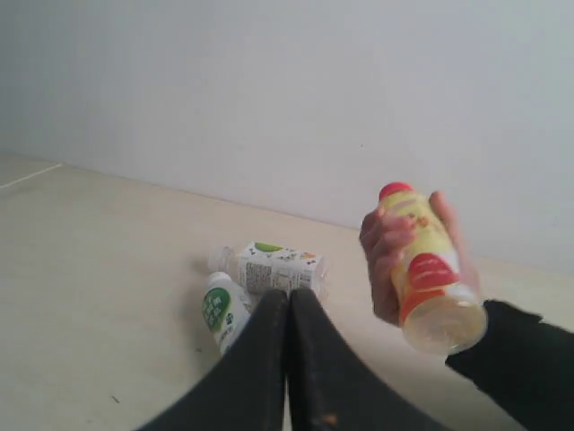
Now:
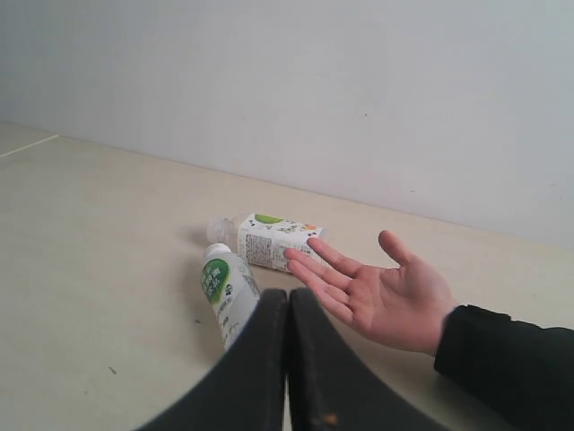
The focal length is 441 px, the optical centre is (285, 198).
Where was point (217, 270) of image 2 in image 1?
[218, 299]
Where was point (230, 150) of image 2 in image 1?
[230, 179]
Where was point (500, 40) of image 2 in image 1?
[489, 76]
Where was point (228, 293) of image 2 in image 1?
[229, 322]
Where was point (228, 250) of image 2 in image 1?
[228, 279]
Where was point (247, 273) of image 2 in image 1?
[248, 301]
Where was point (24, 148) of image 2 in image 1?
[28, 178]
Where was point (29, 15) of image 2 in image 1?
[36, 50]
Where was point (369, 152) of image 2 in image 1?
[365, 181]
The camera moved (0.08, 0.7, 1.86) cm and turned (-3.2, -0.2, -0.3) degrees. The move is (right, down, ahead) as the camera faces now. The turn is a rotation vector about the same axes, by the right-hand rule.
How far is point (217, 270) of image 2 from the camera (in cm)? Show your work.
Match in image 1: (218, 299)
Lens distortion: small
With the camera's turn undone = (218, 299) rotated by (3.2, 0.2, 0.3) degrees = (220, 273)
Disparity in x = 220 - 217 = 3 px, too small to triangulate
Estimated depth ≈ 54.0 cm
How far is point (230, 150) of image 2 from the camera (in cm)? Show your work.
Match in image 1: (230, 179)
Lens distortion: small
With the camera's turn undone = (230, 179) rotated by (3.2, 0.2, 0.3) degrees = (232, 154)
Disparity in y = 154 - 150 = 4 px, too small to triangulate
Estimated depth ≈ 92.0 cm
